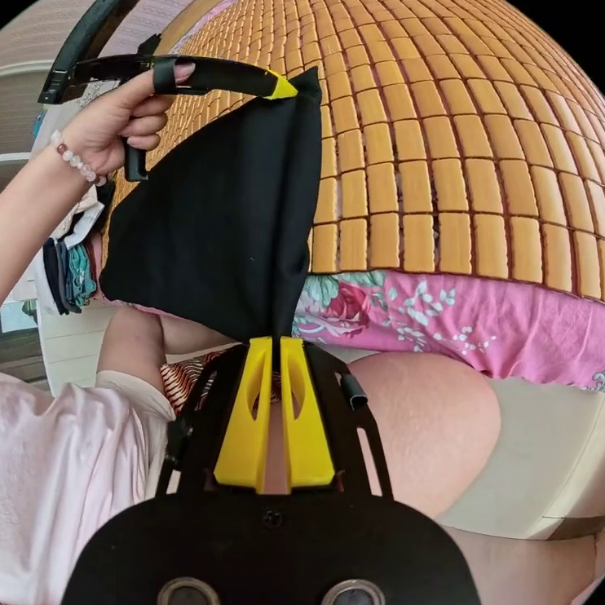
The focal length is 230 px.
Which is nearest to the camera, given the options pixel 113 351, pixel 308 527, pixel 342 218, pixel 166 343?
pixel 308 527

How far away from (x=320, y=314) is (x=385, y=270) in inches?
3.00

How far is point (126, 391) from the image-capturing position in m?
0.39

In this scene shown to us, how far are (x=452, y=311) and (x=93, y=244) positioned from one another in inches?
52.12

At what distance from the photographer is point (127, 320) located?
58.5 cm

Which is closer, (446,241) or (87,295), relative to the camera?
(446,241)

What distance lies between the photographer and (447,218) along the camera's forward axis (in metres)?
0.14

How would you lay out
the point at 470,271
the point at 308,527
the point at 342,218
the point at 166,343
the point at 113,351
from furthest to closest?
1. the point at 166,343
2. the point at 113,351
3. the point at 342,218
4. the point at 470,271
5. the point at 308,527

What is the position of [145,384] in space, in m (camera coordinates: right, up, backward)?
(-0.366, -0.181, -0.433)

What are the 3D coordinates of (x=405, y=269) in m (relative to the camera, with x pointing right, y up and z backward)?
(0.075, 0.025, -0.161)

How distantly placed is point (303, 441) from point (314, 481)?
1.4 centimetres

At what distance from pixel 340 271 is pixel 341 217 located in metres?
0.05

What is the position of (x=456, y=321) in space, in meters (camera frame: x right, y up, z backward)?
(0.114, -0.010, -0.150)

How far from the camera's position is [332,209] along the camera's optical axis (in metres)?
0.19

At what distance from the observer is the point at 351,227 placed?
0.18 metres

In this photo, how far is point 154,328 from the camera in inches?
25.19

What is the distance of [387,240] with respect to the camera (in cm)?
16.8

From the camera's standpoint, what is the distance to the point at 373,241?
175mm

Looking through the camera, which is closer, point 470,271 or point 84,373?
point 470,271

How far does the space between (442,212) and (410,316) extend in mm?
81

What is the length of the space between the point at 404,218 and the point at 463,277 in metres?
0.06

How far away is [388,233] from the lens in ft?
0.55
